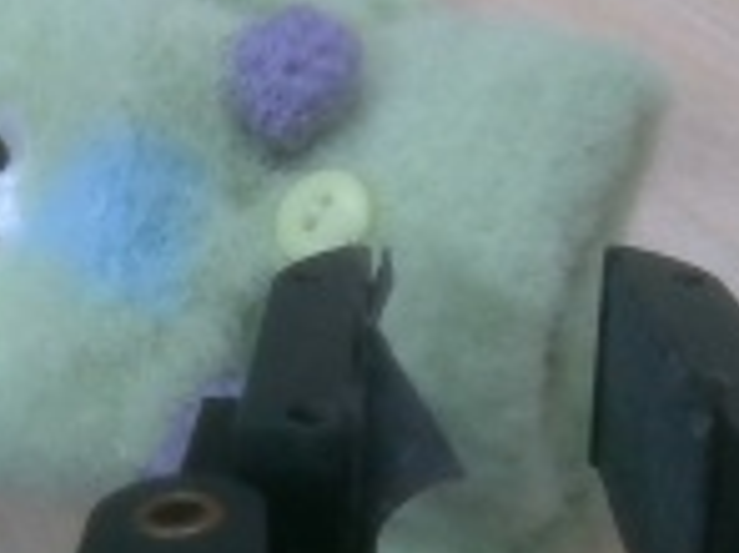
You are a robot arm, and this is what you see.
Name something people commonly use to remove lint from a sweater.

A sticky lint roller

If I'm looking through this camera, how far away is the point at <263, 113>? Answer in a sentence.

The depth is 10.0 centimetres.

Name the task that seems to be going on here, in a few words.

Gripping a soft, fuzzy green item

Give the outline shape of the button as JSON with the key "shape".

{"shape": "round"}

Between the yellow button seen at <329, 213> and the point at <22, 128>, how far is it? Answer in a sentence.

That's roughly 3.4 centimetres.

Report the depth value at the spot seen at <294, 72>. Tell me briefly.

Looks like 9.9 centimetres.

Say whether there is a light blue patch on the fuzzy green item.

Yes, there is.

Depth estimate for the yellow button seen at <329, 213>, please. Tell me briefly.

9.9 centimetres or so.

